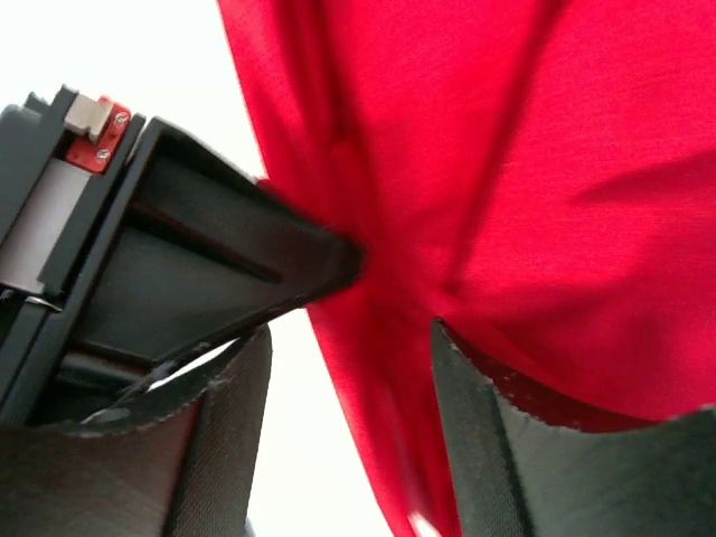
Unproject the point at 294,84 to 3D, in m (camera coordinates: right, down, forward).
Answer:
(-0.021, -0.063, 0.148)

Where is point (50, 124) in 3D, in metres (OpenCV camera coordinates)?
(-0.067, -0.032, 0.095)

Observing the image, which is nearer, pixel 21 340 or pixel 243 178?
pixel 21 340

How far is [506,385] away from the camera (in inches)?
3.62

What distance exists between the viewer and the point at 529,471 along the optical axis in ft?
0.219

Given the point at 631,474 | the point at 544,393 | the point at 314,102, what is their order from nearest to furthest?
1. the point at 631,474
2. the point at 544,393
3. the point at 314,102

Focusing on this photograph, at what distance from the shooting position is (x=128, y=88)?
0.235m

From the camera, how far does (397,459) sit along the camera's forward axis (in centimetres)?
18.9

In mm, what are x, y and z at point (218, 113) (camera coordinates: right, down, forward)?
(-60, -68, 191)

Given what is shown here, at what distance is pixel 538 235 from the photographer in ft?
0.417

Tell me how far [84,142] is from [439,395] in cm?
12.1

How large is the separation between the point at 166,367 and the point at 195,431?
0.117 ft

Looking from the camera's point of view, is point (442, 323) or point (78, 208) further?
point (442, 323)

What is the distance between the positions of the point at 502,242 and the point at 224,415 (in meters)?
0.092

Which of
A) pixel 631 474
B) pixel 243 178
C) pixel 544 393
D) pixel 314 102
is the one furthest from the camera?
pixel 314 102

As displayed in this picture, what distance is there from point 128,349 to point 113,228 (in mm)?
29

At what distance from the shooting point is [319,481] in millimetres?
267

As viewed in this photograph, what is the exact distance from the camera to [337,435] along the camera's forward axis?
23.1 centimetres

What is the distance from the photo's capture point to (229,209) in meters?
0.131

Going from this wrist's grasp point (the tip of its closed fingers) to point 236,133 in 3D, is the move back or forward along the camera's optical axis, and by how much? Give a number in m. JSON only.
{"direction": "forward", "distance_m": 0.039}

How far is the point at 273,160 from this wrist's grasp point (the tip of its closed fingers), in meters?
0.070

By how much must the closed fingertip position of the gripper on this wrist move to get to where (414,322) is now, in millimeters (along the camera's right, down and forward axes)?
(24, -1, 14)

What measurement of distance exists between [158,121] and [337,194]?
68mm

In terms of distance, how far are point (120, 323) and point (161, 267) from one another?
0.019 m

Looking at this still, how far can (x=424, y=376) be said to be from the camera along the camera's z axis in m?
0.170

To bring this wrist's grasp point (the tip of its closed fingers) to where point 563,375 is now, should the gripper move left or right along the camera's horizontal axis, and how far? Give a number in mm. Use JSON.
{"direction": "right", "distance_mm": 68}
